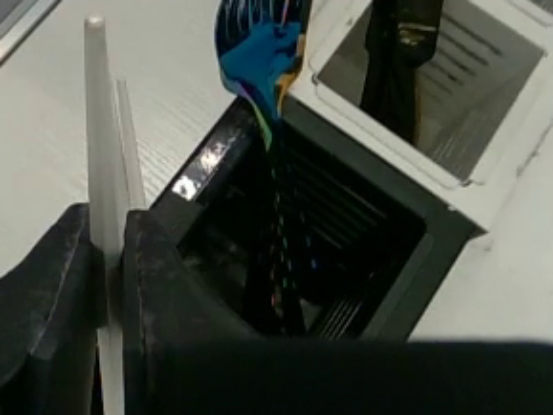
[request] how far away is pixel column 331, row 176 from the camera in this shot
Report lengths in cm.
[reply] 31.8 cm
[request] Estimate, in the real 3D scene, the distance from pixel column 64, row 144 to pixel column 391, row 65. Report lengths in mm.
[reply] 185 mm
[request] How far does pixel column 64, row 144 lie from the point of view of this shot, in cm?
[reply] 41.2 cm
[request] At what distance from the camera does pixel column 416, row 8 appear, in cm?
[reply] 32.6 cm
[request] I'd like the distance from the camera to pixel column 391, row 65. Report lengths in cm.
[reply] 34.8 cm
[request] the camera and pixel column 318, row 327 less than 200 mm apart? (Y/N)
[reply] N
